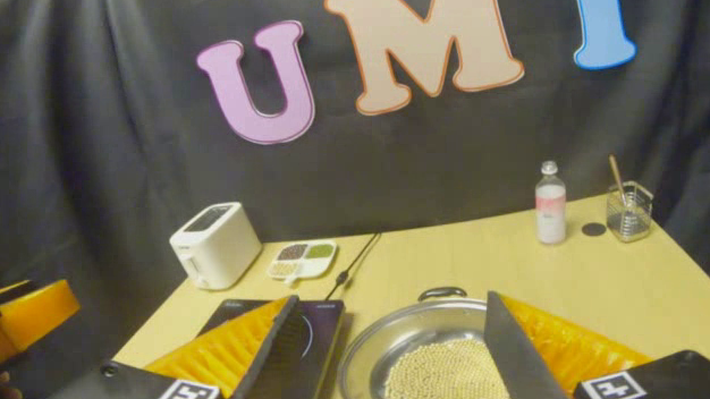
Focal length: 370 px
**Question:** Find the real distance, not the image one, between point (208,41) and point (186,365). (in centimeters)
**Answer:** 85.4 centimetres

**Question:** Of point (636,111) and point (497,388), is the latter farther from the camera?
**Answer:** no

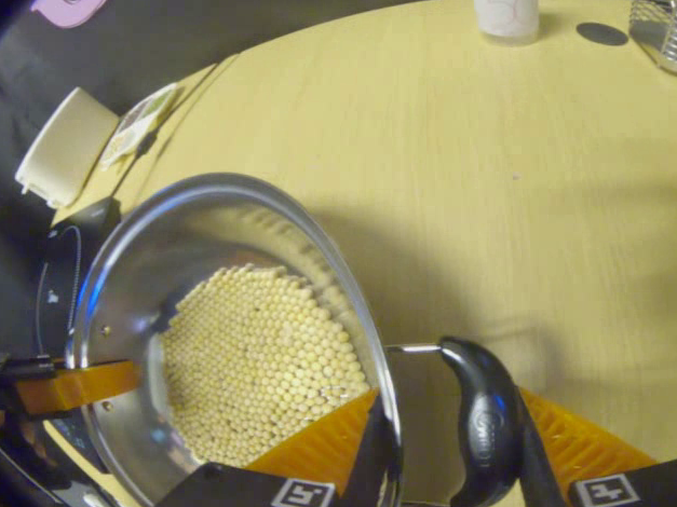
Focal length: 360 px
**Question:** Find the real distance, not the image one, between the pot near (185,240) and point (266,364). (in centimeters)
**Answer:** 11.6 centimetres

**Question:** Of point (380,26) and the pot near (185,240), is the latter farther from the camera?
**Answer:** no

